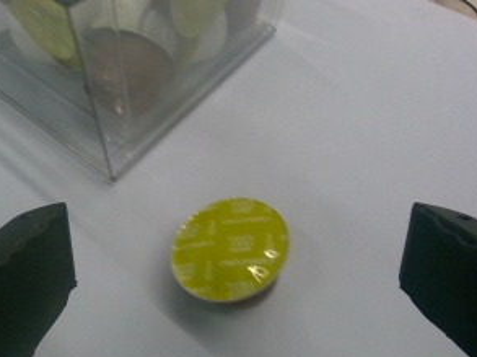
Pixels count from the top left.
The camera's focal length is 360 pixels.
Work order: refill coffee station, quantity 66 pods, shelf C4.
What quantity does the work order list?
66 pods
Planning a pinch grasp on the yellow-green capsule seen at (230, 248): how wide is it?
approx. 52 millimeters
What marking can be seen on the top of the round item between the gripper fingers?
Its top is covered with repeated pale printed lettering.
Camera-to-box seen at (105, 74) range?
approx. 146 millimeters
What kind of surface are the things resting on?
A plain white surface
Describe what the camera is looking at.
A small round object with a shiny lid sits between two dark gripper fingers. Behind it, at the upper left, is a clear plastic container holding more rounded items. The view is slightly blurry.
